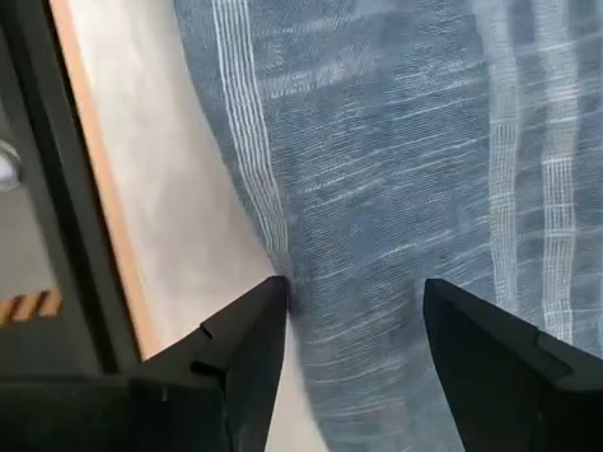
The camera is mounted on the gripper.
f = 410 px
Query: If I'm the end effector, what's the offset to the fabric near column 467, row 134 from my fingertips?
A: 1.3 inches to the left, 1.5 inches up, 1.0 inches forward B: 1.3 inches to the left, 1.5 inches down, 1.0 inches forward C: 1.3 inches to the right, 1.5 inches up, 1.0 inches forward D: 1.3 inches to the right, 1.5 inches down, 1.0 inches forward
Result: C
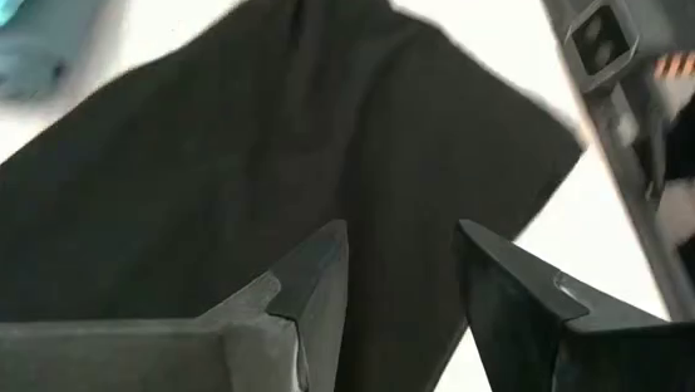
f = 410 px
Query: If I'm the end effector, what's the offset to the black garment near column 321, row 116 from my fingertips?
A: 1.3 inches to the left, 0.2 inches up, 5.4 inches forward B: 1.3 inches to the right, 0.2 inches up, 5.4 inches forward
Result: A
